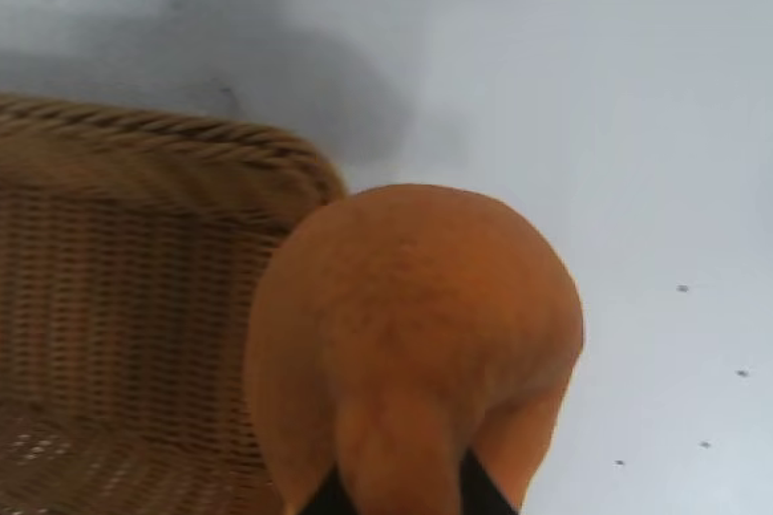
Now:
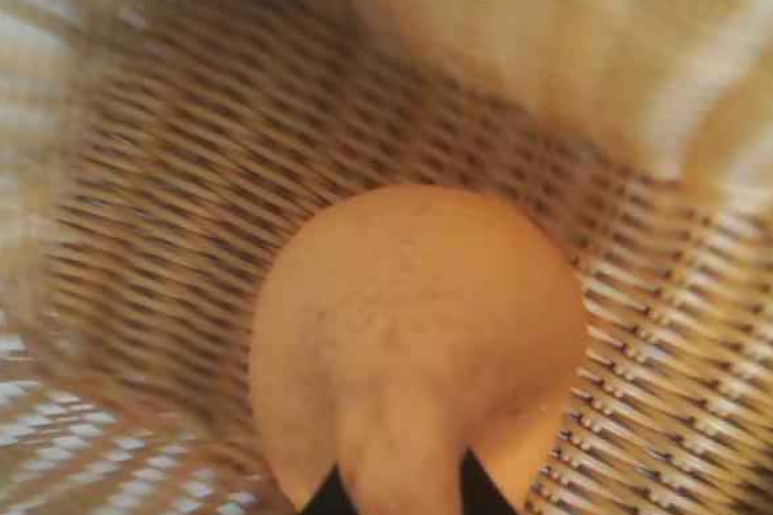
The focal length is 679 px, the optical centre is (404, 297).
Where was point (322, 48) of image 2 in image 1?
[73, 197]
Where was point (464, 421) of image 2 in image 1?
moved
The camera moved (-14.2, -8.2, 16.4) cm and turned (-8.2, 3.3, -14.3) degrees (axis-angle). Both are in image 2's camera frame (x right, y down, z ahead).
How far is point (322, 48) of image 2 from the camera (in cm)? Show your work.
Match in image 1: (73, 197)
Lens distortion: small
With the camera's turn undone = (73, 197) rotated by (8.2, -3.3, 14.3) degrees = (59, 0)
Shift in x = 59 - 322 = -263 px
Pixels from centre = 59 - 404 = -345 px
Depth = (focal length × move right - pixels from centre × move ahead) / shift = (679 × (-14.2) - (-345) × 16.4) / (-263) = (-9641.8 - (-5658)) / (-263) = -3983.8 / (-263) = 15.1 cm
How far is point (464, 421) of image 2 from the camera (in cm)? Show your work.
Match in image 1: it moved, so can't triangulate
Estimated depth ≈ 10.6 cm
